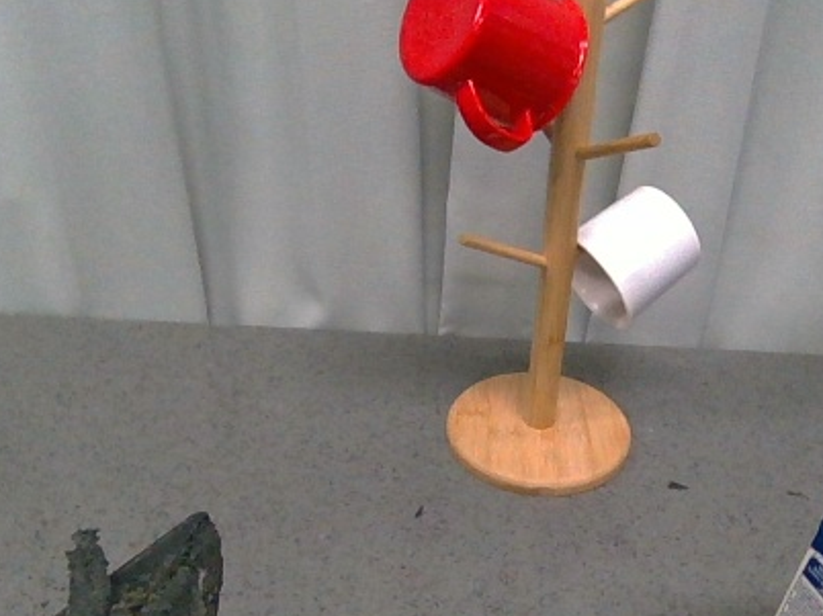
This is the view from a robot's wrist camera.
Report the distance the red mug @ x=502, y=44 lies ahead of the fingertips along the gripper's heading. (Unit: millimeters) Looks like 327 mm.
